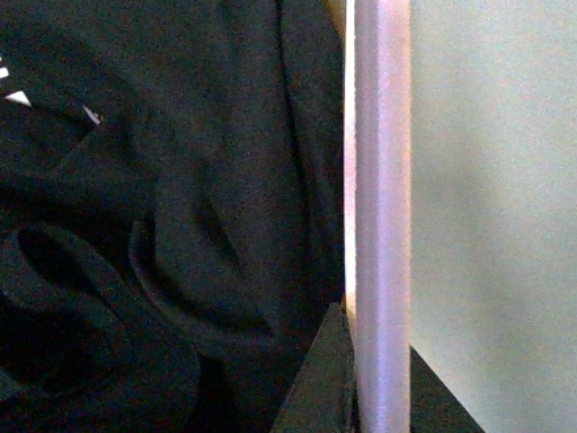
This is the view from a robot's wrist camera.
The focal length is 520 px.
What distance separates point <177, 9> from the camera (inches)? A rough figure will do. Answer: Point <177, 9> sits about 8 inches away.
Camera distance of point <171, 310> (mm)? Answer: About 205 millimetres from the camera.
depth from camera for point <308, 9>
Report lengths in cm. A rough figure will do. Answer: 18 centimetres, roughly.
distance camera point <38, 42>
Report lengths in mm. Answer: It's roughly 230 millimetres from the lens.
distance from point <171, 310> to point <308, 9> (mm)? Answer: I get 124 millimetres.
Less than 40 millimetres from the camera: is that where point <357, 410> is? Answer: no
